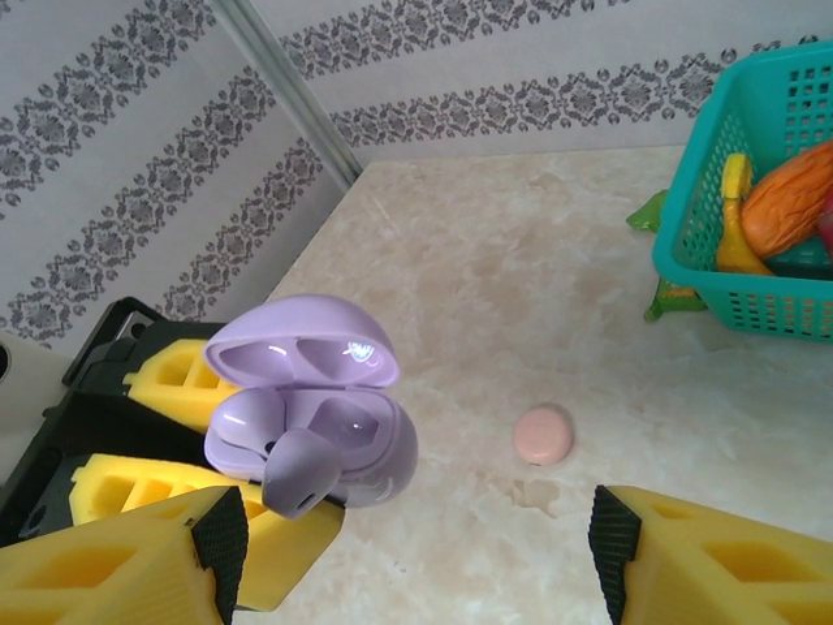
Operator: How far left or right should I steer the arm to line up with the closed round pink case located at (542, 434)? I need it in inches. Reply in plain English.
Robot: Approximately 4 inches to the right.
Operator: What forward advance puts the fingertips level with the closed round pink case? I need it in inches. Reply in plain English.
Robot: The closed round pink case is 11 inches ahead.
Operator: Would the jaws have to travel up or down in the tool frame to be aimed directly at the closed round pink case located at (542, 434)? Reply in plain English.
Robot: Go down.
